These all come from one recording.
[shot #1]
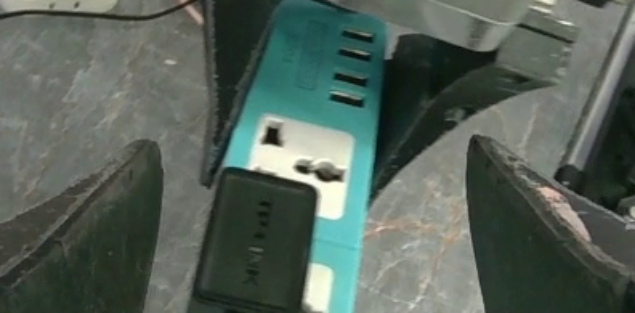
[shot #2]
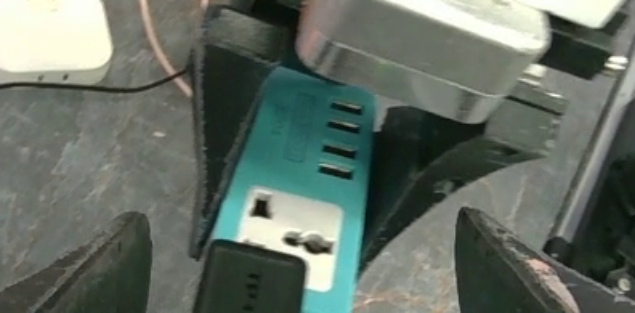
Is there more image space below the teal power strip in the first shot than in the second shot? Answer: yes
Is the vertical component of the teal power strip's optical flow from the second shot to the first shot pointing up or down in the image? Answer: up
